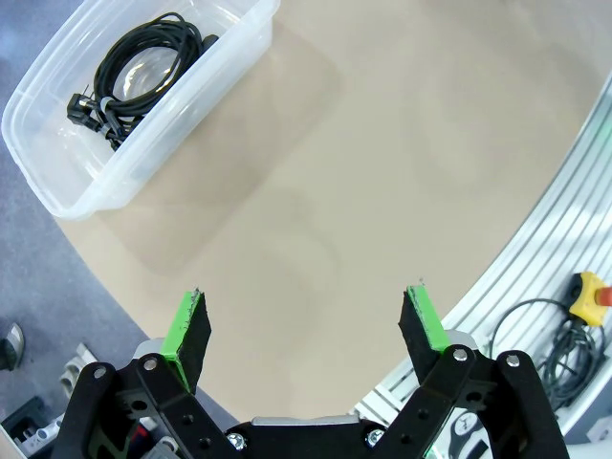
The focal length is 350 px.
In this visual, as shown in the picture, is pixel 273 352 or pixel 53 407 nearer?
pixel 273 352

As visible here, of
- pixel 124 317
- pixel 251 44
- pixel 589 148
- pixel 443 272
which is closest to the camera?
pixel 251 44

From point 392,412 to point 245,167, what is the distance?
46.8 cm

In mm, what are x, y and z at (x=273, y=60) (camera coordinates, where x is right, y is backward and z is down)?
(-39, -392, -216)

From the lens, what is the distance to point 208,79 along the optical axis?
0.31m

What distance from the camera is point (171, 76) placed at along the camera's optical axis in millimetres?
342

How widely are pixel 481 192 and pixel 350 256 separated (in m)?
0.18

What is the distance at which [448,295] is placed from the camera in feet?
1.26

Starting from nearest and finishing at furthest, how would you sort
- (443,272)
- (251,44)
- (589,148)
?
(251,44) < (443,272) < (589,148)

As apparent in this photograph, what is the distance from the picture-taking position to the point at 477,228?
38.1 cm

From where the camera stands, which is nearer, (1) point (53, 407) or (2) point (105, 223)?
(2) point (105, 223)

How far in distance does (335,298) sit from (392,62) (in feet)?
0.97

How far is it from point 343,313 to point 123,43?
0.44m

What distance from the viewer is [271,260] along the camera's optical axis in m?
0.39

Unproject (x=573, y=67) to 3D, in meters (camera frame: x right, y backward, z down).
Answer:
(0.411, -0.370, -0.257)

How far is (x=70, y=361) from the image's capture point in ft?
4.13

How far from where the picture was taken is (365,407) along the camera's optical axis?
537 mm

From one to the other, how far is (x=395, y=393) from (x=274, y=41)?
0.57 m

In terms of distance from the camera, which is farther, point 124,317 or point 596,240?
point 124,317

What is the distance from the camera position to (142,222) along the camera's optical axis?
40.0 cm

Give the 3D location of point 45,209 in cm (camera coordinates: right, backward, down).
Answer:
(-127.1, -135.8, -12.3)

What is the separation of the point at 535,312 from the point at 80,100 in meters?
0.79

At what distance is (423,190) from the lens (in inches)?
15.13
